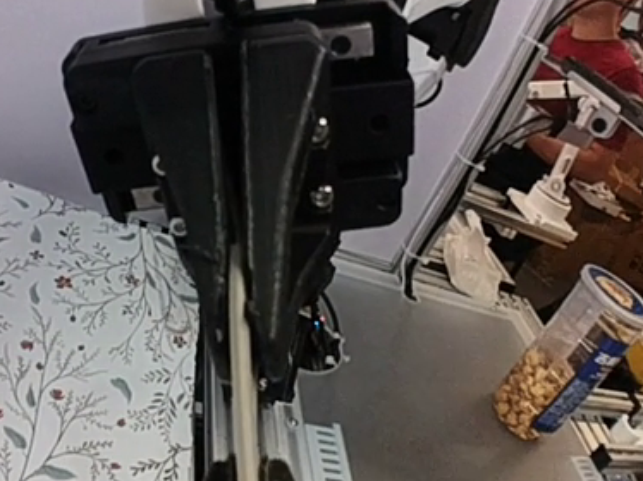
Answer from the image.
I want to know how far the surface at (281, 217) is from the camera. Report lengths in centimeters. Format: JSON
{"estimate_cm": 11.5}
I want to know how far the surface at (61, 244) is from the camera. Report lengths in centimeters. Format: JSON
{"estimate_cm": 58.2}
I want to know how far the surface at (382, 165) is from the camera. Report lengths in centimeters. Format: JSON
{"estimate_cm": 17.8}
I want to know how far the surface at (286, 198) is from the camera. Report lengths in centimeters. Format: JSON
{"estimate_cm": 11.8}
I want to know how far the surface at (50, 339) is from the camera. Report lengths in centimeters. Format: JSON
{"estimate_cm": 47.2}
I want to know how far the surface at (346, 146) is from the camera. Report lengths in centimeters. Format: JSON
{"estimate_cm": 17.5}
